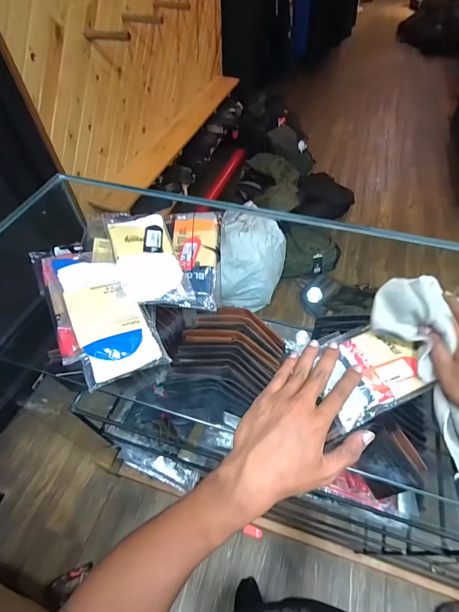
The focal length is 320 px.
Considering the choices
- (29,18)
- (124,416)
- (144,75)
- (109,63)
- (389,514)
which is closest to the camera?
(389,514)

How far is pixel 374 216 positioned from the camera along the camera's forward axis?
2301 millimetres

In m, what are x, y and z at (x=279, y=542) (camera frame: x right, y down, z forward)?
(0.191, 0.912, 1.233)

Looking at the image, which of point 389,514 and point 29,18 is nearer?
point 389,514

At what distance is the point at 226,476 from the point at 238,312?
0.409 meters

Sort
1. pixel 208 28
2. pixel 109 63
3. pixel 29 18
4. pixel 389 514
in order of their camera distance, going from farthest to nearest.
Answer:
1. pixel 208 28
2. pixel 109 63
3. pixel 29 18
4. pixel 389 514

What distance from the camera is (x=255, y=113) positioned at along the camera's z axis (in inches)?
96.16

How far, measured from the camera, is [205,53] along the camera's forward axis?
83.59 inches

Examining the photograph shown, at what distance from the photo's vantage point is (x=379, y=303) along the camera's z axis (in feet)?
1.359

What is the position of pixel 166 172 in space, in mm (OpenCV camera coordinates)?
(-385, -818, 1962)

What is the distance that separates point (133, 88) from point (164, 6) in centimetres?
45.2

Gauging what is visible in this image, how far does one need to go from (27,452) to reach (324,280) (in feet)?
5.711

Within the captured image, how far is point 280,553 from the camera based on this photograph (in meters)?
1.208

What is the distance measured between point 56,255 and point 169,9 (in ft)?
6.132

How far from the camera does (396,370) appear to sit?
375mm

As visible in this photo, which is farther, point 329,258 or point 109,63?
point 329,258

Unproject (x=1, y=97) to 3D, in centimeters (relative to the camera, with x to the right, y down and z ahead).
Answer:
(-72.6, -66.6, 101.8)

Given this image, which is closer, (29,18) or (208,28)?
(29,18)

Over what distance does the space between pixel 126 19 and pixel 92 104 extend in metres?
0.452

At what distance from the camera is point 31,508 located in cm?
131.2

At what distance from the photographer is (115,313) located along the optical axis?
39.9cm

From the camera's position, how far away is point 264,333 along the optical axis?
66.0cm

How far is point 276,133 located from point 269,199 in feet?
2.292
